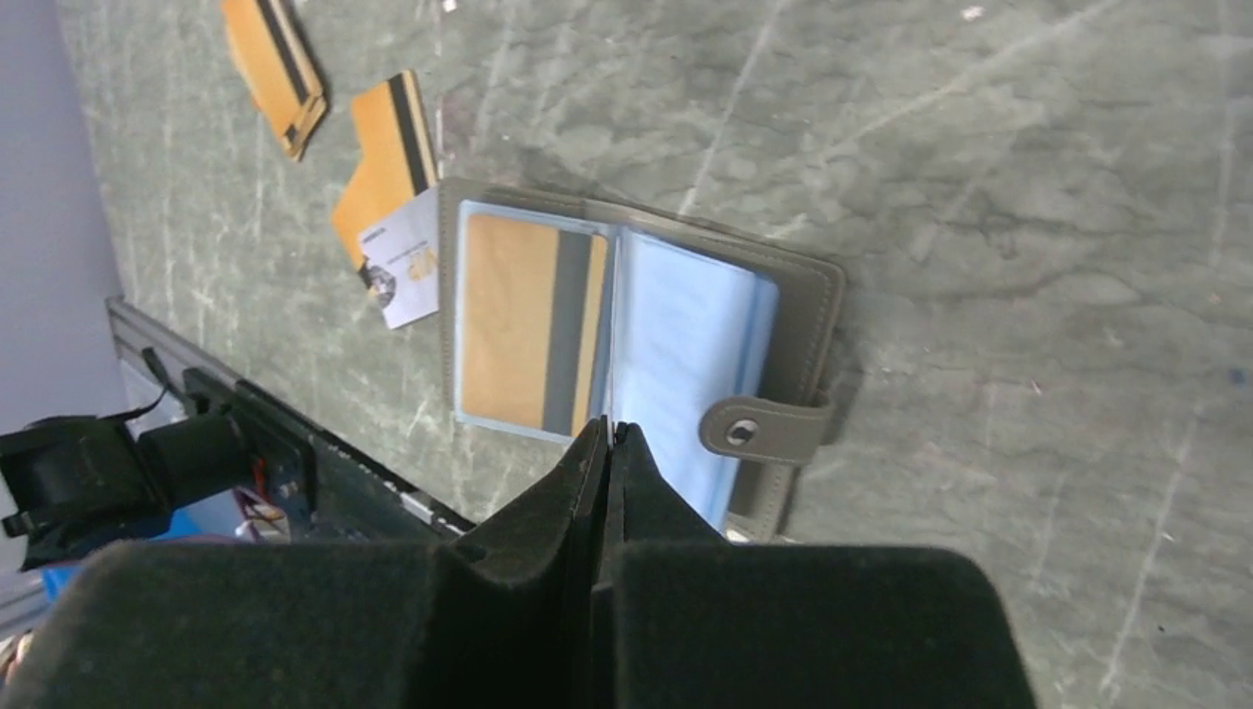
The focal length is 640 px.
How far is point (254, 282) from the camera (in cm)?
44.2
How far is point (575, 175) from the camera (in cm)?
24.8
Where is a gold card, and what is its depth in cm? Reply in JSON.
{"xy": [532, 287], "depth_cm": 24.4}
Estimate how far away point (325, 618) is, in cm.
3.1
